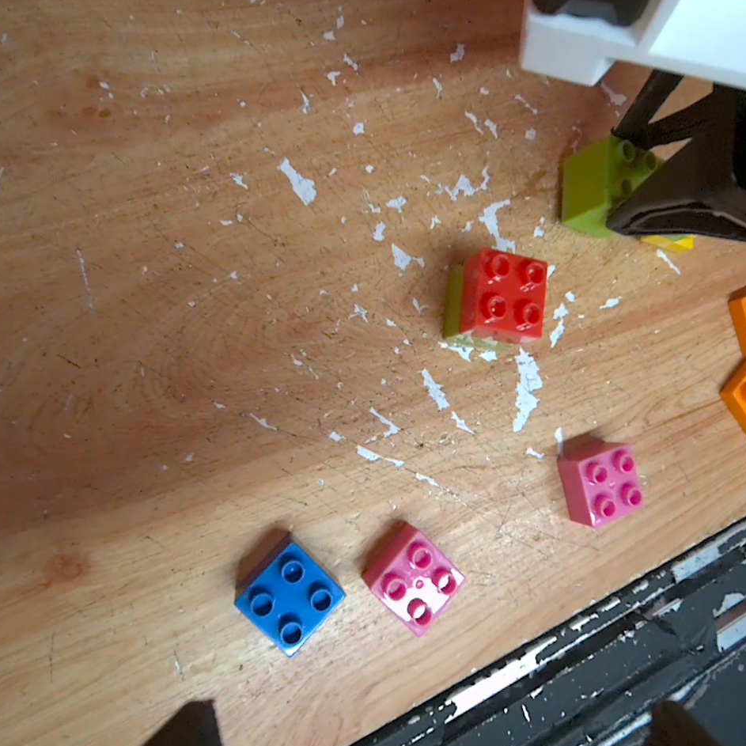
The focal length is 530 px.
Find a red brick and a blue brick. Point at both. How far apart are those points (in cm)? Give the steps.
Red brick: at (509, 295), depth ≈ 22.4 cm
Blue brick: at (288, 594), depth ≈ 21.4 cm
Difference in the image plane ≈ 14.6 cm
Depth difference = 22.4 - 21.4 = 1.0 cm
Total distance = sqrt(difference in the image plane^2 + depth difference^2) = sqrt(14.6^2 + 1.0^2) = 14.6 cm
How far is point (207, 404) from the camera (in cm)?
22.2
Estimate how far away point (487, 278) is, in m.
0.22
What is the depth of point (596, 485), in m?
0.26
